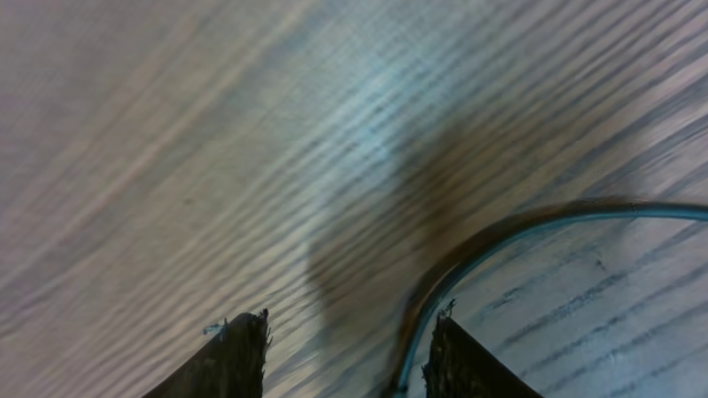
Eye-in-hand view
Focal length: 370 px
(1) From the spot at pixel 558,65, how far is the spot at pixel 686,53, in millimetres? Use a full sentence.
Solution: distance from the spot at pixel 558,65 to the spot at pixel 686,53 is roughly 29 mm
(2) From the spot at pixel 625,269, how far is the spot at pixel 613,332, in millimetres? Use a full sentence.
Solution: distance from the spot at pixel 625,269 to the spot at pixel 613,332 is roughly 19 mm
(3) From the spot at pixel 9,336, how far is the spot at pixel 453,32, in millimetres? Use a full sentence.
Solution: distance from the spot at pixel 9,336 to the spot at pixel 453,32 is roughly 239 mm
